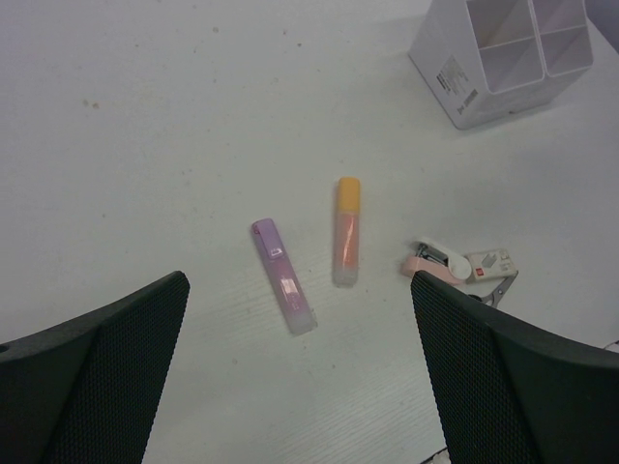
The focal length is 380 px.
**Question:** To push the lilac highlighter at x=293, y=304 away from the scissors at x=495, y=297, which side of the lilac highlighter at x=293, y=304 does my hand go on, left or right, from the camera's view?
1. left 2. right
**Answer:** 2. right

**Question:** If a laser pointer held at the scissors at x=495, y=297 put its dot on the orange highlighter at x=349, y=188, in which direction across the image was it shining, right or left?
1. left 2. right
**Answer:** 1. left

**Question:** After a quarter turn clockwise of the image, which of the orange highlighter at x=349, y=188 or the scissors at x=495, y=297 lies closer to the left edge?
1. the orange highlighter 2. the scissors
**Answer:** 2. the scissors

